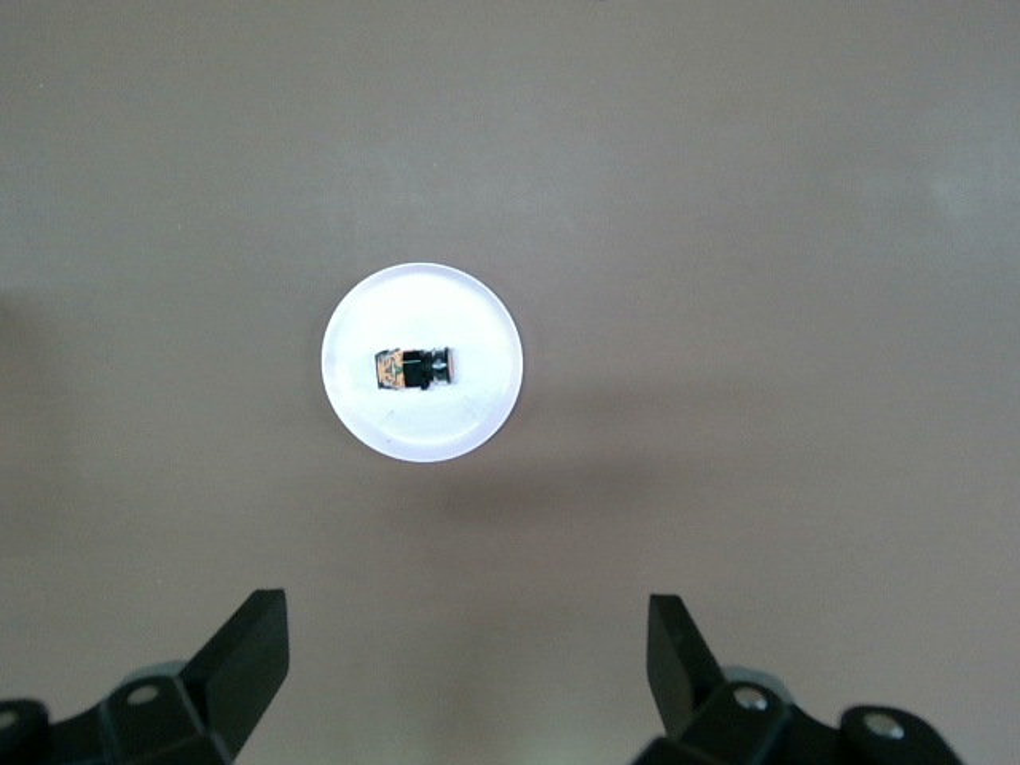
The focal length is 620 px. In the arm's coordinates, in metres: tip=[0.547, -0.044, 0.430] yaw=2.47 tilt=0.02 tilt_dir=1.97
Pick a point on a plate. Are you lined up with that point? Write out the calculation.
Plate: at (411, 306)
Where the gripper would land: (489, 390)
Gap right in the picture ≈ -0.071 m
Gap up in the picture ≈ 0.080 m
Picture right, in the arm's axes = (cos(yaw), sin(yaw)) = (cos(2.47), sin(2.47)) = (-0.783, 0.622)
Picture up, in the arm's axes = (-sin(yaw), cos(yaw)) = (-0.622, -0.783)
Move = gap right × picture right + gap up × picture up = -0.071 × (-0.783, 0.622) + 0.080 × (-0.622, -0.783) = (0.006, -0.107) m
Target = tip + move = (0.547, -0.044) + (0.006, -0.107) = (0.553, -0.151) m
Length of the move = √(0.006² + (-0.107)²) = 0.107 m
Lined up (within 0.02 m)? 0.107 ≥ 0.02, so no
